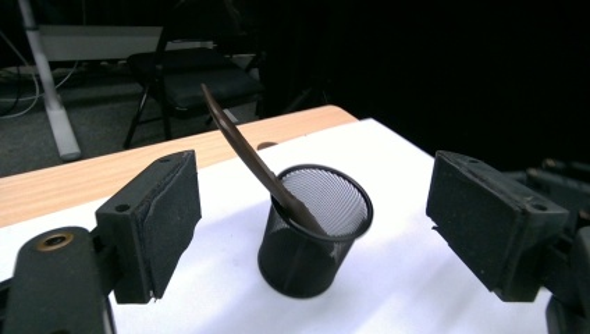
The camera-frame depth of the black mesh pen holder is 25.6 cm.
